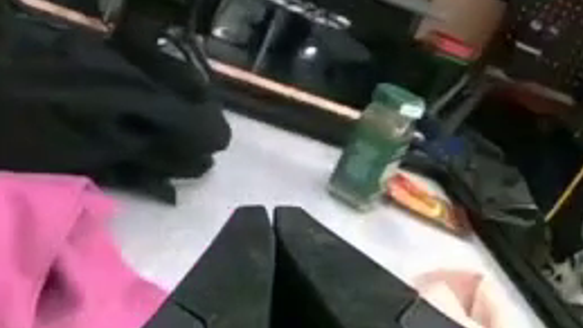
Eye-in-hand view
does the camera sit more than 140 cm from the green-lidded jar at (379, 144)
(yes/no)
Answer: No
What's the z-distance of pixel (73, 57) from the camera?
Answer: About 48.6 cm from the camera.
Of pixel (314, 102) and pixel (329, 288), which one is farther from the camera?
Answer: Pixel (314, 102) is more distant.
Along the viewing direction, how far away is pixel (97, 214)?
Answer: 40.5 cm.
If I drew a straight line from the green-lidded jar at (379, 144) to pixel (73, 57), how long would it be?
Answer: Around 27.3 cm.
